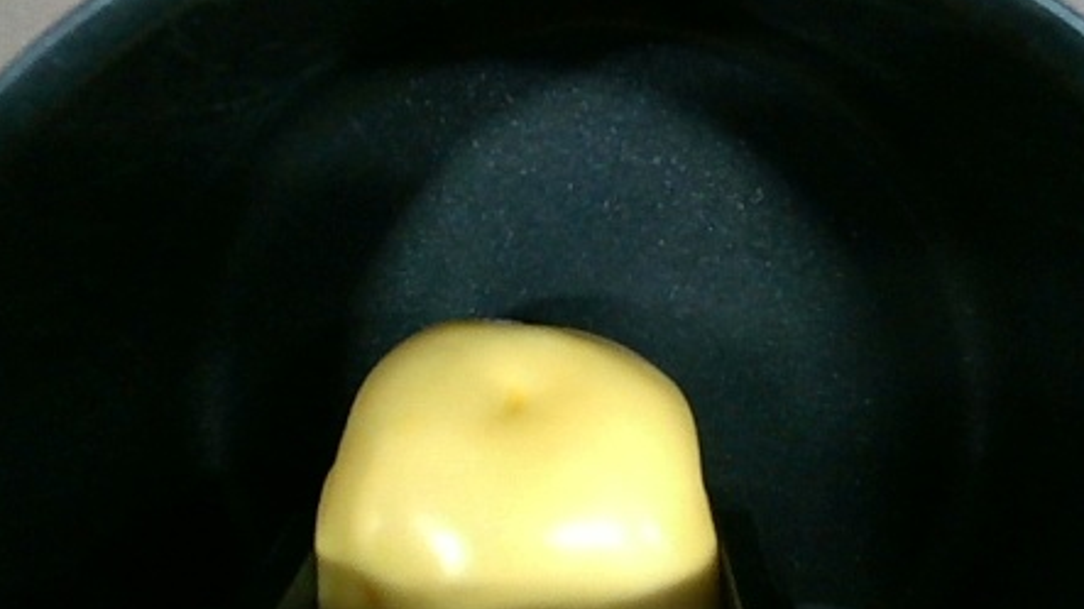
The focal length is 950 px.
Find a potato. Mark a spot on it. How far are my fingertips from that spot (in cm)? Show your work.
Where the fingertips would meet: pixel (526, 549), depth ~ 16.4 cm
Potato: pixel (517, 556), depth ~ 13.3 cm
Forward = object depth - fingertip depth = 13.3 - 16.4 = -3.1 cm
Right of the fingertips ~ 0.1 cm
Down from the fingertips ~ -1.0 cm
Straight-line distance = sqrt(forward**2 + right**2 + down**2) = sqrt((-3.1)**2 + 0.1**2 + (-1.0)**2) = 3.3 cm
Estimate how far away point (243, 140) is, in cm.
15.8
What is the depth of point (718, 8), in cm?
15.0
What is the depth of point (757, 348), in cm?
17.7
